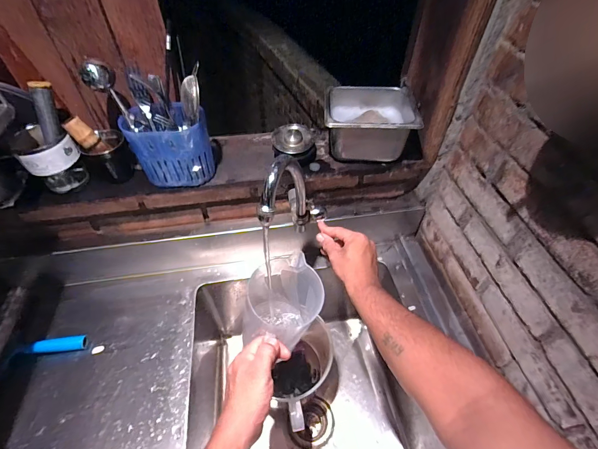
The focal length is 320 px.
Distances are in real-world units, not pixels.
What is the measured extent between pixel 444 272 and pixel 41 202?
0.823 metres

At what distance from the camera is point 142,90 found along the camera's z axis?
54.8 cm

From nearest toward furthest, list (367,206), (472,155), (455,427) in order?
(455,427)
(472,155)
(367,206)

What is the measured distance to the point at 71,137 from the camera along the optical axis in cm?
54.1

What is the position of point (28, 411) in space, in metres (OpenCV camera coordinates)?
(-0.488, 0.338, 0.575)

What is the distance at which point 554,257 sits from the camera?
16.93 inches

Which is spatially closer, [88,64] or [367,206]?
[88,64]

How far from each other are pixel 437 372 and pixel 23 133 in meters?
0.720

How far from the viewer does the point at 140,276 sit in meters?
0.764

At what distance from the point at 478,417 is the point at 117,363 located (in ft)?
2.052

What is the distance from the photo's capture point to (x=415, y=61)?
0.646 m

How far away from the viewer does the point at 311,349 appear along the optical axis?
0.823 meters

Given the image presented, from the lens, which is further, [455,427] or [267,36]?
[267,36]

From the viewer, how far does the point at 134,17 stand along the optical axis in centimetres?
49.5

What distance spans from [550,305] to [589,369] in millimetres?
85

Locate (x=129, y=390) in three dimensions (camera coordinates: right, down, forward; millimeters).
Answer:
(-315, 308, 593)

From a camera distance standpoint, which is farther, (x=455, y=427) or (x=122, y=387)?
(x=122, y=387)

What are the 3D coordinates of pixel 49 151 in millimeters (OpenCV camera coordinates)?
(-410, -120, 524)

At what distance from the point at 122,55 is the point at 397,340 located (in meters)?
0.612

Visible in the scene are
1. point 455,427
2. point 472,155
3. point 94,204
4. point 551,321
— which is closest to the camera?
point 455,427

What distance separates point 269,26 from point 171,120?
163.5 cm

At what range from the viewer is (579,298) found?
40.2 centimetres

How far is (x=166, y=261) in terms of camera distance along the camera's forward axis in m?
0.762
